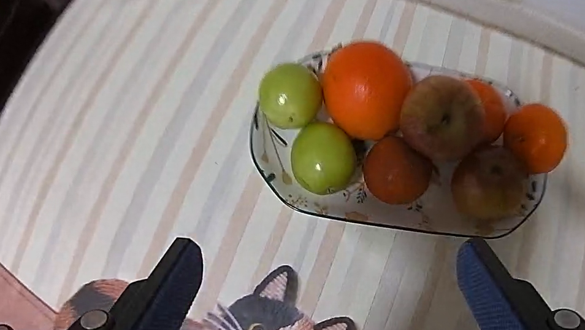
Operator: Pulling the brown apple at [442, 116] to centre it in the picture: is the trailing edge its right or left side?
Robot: right
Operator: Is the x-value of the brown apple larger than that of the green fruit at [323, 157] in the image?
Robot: yes
